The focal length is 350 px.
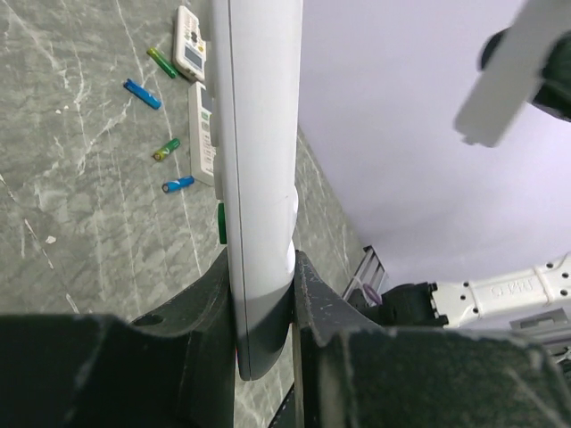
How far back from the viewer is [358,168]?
2.580ft

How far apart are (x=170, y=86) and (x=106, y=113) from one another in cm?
12.6

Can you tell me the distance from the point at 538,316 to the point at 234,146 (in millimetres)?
877

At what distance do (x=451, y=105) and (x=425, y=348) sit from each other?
2.485ft

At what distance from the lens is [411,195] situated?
75.8cm

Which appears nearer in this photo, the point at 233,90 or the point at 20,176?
the point at 233,90

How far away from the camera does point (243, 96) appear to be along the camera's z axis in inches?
2.76

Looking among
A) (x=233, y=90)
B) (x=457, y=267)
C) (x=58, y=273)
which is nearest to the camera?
(x=233, y=90)

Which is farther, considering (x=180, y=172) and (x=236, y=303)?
(x=180, y=172)

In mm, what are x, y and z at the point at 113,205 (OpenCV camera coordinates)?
(-154, -10, 313)

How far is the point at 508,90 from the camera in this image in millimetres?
131

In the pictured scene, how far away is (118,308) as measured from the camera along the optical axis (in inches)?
11.00

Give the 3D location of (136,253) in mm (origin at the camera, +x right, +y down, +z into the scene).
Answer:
(-133, 34, 313)

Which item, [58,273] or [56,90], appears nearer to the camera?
[58,273]

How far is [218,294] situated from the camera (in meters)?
0.092

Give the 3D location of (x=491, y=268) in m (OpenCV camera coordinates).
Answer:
(0.440, 0.112, 0.737)

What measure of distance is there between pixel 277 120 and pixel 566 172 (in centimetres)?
77.3

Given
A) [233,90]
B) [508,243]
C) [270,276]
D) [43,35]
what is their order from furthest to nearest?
[508,243]
[43,35]
[270,276]
[233,90]

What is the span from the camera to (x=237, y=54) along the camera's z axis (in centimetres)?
6.7

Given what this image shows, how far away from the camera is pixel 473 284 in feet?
1.537

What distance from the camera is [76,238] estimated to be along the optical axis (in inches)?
10.79

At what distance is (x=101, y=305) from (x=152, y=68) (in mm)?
304

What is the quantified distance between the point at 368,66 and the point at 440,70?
139 mm
